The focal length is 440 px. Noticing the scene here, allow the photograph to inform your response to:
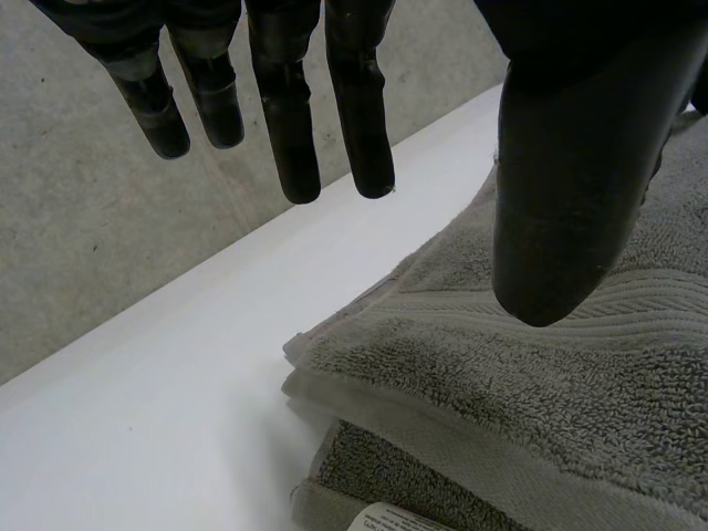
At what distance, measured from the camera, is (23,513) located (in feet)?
0.997

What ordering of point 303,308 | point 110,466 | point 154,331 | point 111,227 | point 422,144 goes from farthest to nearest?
point 422,144 → point 111,227 → point 154,331 → point 303,308 → point 110,466

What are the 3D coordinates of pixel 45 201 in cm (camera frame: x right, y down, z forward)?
(-42.3, -9.2, 58.9)

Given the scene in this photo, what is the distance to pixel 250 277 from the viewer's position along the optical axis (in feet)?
1.795

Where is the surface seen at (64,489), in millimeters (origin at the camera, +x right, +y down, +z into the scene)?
(-208, 158, 309)

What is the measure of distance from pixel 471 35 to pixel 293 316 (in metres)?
0.800

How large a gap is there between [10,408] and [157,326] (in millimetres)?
176

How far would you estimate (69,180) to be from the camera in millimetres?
599

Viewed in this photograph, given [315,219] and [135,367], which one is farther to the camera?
[315,219]

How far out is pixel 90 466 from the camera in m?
0.322

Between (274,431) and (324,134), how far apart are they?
609 millimetres

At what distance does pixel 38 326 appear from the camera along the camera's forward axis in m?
0.608

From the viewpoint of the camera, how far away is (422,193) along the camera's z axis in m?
0.580

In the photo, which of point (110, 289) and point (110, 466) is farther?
point (110, 289)

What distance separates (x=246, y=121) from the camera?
70.5cm

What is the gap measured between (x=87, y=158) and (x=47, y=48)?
14.3 cm

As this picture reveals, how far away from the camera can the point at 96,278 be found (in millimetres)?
635

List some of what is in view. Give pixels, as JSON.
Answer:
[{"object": "towel", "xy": [531, 387]}]
